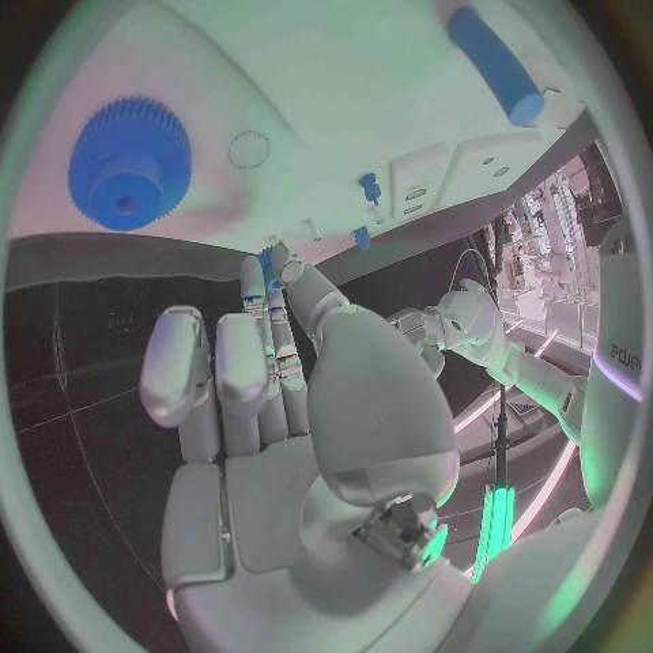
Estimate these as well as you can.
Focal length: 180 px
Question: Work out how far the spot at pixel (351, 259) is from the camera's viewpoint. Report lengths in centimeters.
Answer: approximately 39.9 centimeters

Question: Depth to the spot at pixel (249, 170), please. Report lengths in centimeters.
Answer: approximately 9.2 centimeters

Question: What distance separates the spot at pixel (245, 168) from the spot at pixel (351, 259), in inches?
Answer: approximately 13.1 inches

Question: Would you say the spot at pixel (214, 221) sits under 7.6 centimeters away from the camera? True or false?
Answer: false

